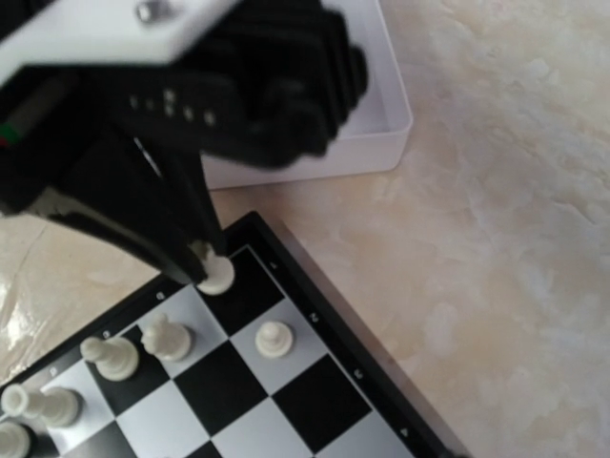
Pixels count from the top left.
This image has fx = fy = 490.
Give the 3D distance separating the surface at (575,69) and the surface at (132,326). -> Around 0.309m, point to point.
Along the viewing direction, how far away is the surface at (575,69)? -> 0.288m.
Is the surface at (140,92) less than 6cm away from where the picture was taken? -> Nope.
